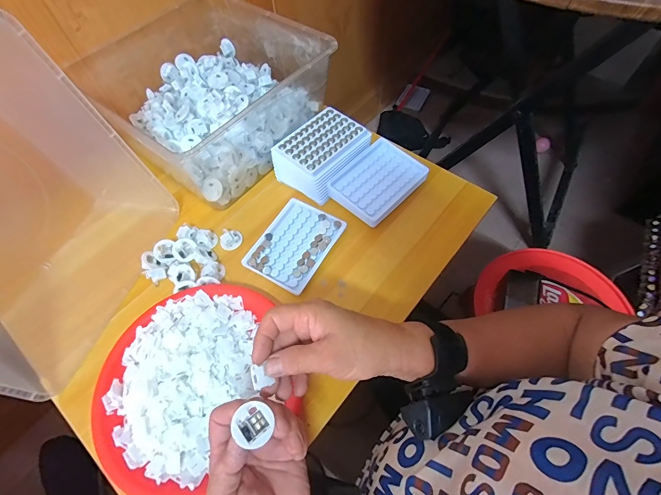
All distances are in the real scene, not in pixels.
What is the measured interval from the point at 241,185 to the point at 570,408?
474mm

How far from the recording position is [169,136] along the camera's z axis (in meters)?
0.55

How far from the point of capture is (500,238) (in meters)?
1.07

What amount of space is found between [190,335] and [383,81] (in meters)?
1.13

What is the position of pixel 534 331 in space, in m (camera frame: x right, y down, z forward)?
(0.193, 0.080, 0.332)

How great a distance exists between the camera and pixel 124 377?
0.41 m

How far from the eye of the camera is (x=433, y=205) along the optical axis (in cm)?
52.8

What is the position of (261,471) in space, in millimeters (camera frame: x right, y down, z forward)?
(-58, 188, 294)

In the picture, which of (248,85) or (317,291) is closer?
(317,291)

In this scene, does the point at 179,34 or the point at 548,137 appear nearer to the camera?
the point at 179,34

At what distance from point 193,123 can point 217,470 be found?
18.64 inches

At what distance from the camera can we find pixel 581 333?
32.2 centimetres

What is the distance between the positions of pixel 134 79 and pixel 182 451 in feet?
1.90

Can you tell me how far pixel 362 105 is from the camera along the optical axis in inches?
45.81

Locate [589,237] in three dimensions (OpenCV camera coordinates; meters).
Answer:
(0.799, -0.030, 1.080)

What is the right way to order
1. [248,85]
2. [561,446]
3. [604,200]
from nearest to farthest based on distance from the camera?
[561,446] → [248,85] → [604,200]

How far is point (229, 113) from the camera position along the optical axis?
1.688ft

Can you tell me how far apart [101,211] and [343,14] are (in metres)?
0.73

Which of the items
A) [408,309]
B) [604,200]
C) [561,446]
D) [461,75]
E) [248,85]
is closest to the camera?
[561,446]

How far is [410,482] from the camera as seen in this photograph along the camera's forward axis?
28.2 centimetres

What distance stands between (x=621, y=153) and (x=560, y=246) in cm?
36.1

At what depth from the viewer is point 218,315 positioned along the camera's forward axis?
0.44 meters
